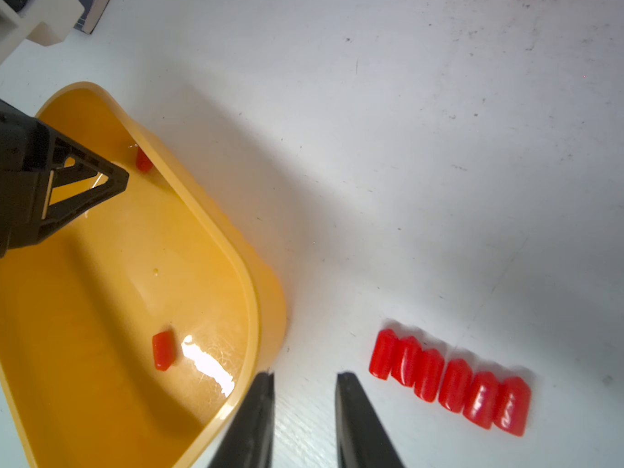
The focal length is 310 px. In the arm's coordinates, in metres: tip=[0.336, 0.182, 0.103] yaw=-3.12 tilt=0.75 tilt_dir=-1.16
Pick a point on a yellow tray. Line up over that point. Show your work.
Yellow tray: at (151, 265)
Spot straight below the gripper: (353, 342)
Gap right in the image ≈ -0.158 m
Gap up in the image ≈ 0.045 m
Image right, in the arm's axes = (cos(yaw), sin(yaw)) = (cos(-3.12), sin(-3.12)) = (-1.000, -0.022)
Image up, in the arm's axes = (-sin(yaw), cos(yaw)) = (0.022, -1.000)
Move = gap right × image right + gap up × image up = -0.158 × (-1.000, -0.022) + 0.045 × (0.022, -1.000) = (0.159, -0.042) m
New position = tip + move = (0.336, 0.182) + (0.159, -0.042) = (0.495, 0.140) m
Length of the move = √(0.159² + (-0.042)²) = 0.164 m
Lined up before moving (within 0.02 m)? 0.164 ≥ 0.02, so no
